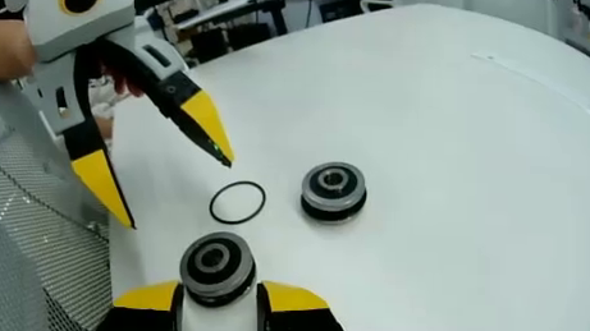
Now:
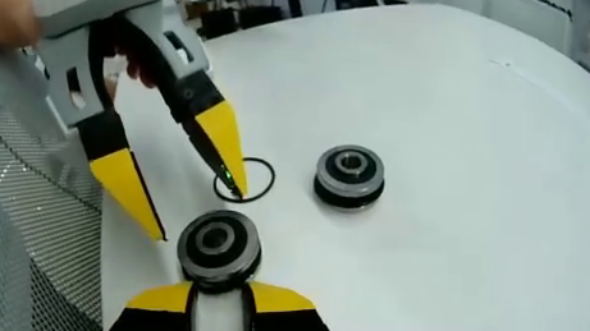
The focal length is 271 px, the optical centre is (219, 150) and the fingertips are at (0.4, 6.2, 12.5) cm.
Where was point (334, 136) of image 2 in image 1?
[318, 152]
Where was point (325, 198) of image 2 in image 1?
[312, 214]
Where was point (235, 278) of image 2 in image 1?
[233, 291]
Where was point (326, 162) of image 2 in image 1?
[310, 181]
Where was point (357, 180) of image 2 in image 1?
[340, 195]
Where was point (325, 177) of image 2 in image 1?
[310, 195]
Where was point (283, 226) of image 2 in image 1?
[275, 242]
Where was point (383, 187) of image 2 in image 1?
[365, 197]
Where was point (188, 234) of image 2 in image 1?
[189, 256]
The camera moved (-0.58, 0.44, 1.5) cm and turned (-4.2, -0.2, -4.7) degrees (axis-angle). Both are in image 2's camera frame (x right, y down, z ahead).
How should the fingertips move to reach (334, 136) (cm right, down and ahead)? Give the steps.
Same point in image 1: (318, 152)
Lens distortion: too large to triangulate
Depth by eye ~ 20.0 cm
Right of the camera ~ 9.1 cm
Down from the camera ~ -1.1 cm
From the fingertips = (right, down, depth) - fingertips = (9.1, -1.1, 20.0) - (0.4, 6.2, 12.5) = (8.7, -7.3, 7.5) cm
Would closing now pinch that exact spot? no
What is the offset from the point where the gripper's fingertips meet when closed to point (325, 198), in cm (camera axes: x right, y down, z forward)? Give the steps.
Same point in image 1: (312, 214)
Lens distortion: too large to triangulate
Depth by eye ~ 14.6 cm
Right of the camera ~ 6.1 cm
Down from the camera ~ 2.8 cm
From the fingertips = (right, down, depth) - fingertips = (6.1, 2.8, 14.6) - (0.4, 6.2, 12.5) = (5.7, -3.4, 2.1) cm
Would closing now pinch that exact spot? no
